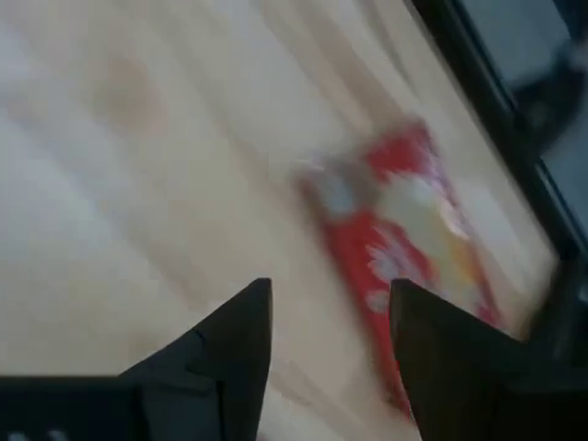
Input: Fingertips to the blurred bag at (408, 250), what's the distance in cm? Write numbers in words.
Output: sixteen centimetres
